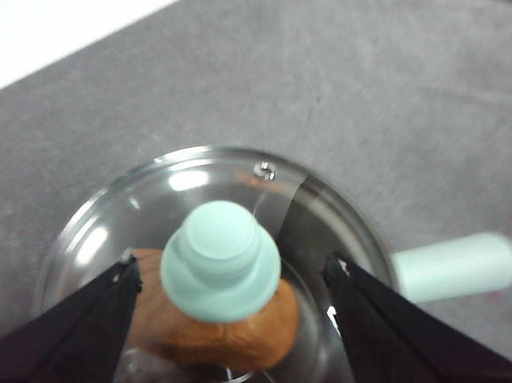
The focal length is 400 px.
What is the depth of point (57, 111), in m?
0.46
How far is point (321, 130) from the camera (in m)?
0.45
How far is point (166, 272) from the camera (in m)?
0.16
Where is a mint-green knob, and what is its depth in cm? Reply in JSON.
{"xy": [221, 258], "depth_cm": 14.7}
